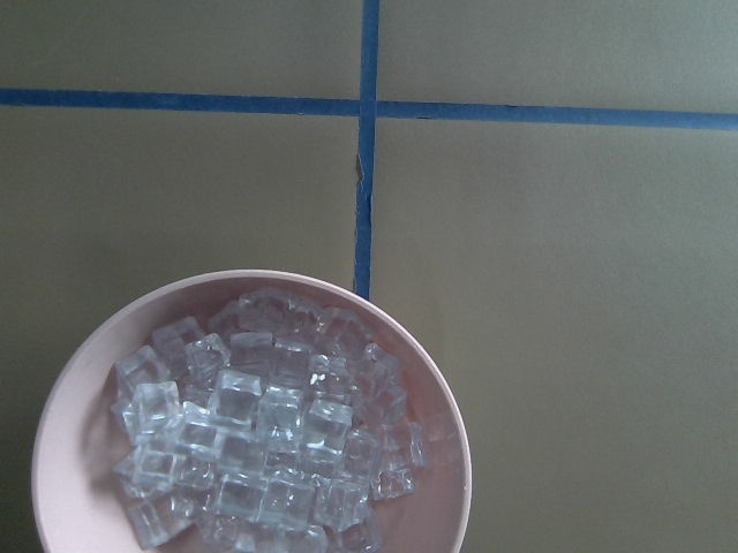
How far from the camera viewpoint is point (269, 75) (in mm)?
331

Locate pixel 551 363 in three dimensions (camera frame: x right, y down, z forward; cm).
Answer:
(11.8, 5.8, 34.8)

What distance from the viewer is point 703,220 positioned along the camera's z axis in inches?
13.62

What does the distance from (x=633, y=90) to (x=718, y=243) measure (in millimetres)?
114

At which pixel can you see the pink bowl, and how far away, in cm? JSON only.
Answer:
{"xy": [452, 430], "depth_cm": 25.7}

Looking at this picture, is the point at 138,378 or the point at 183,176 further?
the point at 183,176

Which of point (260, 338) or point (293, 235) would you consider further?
point (293, 235)

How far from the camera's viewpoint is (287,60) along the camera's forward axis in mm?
331

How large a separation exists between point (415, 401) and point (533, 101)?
0.20m

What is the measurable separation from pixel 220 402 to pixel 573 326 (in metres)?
0.22

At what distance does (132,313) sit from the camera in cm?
24.1

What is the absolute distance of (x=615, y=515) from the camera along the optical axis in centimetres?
35.6

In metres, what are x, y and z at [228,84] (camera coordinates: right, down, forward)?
(-0.088, -0.118, 0.331)

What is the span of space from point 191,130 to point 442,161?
0.16 meters

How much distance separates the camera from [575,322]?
34.7 centimetres

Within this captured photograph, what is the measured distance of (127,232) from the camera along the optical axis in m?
0.33

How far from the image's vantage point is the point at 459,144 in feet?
1.11

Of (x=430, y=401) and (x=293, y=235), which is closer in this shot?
(x=430, y=401)
